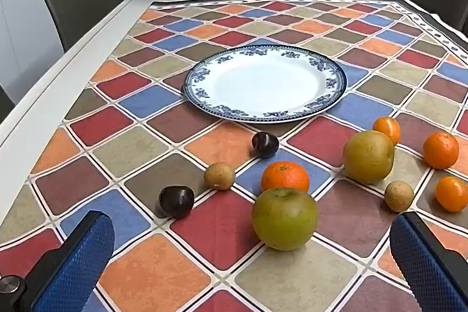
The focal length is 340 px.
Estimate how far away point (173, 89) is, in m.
0.458
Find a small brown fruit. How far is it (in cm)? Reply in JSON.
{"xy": [217, 175], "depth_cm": 28.9}
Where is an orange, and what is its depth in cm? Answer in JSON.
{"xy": [439, 148], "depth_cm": 29.5}
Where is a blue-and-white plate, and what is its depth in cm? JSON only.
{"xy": [260, 81], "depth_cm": 46.5}
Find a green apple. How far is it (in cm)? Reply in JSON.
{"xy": [284, 215], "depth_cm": 22.3}
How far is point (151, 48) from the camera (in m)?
0.593
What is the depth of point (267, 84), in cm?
45.7
